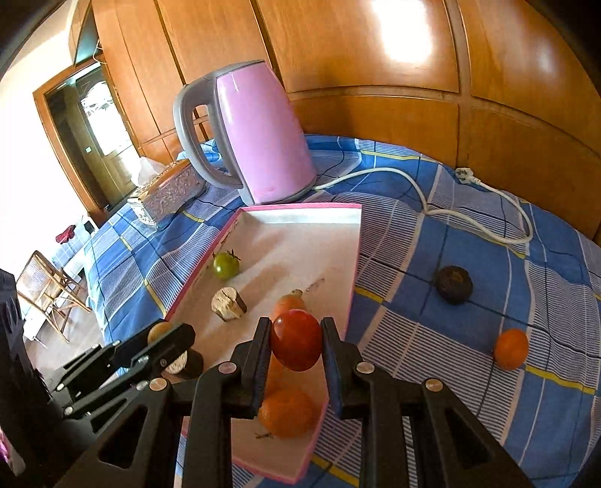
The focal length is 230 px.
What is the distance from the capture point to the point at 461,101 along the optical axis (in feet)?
0.778

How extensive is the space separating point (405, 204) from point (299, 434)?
283 mm

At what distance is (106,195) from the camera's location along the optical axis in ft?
9.262

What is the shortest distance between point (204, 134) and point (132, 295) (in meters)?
0.616

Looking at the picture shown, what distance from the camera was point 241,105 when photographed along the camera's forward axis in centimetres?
25.4

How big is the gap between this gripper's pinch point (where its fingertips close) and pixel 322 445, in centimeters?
10.6

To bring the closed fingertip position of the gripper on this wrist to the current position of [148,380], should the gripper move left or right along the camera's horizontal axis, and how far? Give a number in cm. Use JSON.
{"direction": "left", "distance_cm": 8.0}

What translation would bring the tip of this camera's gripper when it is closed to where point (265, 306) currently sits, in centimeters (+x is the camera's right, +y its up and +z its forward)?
(-3.3, -0.9, 11.0)

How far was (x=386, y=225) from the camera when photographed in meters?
0.278

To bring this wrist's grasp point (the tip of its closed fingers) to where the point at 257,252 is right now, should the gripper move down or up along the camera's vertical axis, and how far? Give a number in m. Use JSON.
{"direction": "up", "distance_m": 0.050}

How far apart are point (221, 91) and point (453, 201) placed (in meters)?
0.370

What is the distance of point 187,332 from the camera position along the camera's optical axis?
0.463ft

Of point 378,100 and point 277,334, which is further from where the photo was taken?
point 378,100

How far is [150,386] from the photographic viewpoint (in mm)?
60

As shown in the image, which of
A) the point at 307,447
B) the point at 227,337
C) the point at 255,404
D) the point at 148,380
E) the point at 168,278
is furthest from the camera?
the point at 168,278

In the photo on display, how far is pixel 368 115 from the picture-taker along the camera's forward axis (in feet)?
1.181

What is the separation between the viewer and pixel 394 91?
298 mm

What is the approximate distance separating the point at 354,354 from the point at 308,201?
29.8 cm

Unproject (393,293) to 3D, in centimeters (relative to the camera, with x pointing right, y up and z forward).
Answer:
(9.9, -3.2, 21.8)

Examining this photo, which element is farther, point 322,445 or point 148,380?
point 322,445

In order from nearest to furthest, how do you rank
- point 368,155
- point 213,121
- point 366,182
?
point 213,121 → point 366,182 → point 368,155

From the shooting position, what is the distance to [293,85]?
15.46 inches

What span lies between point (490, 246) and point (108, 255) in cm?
77.2

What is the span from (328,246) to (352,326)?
4.24 inches

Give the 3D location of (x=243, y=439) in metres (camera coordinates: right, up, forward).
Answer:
(-0.043, -0.146, 0.147)

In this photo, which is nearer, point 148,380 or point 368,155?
point 148,380

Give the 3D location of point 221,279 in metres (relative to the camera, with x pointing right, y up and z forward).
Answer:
(-0.090, -0.021, 0.270)
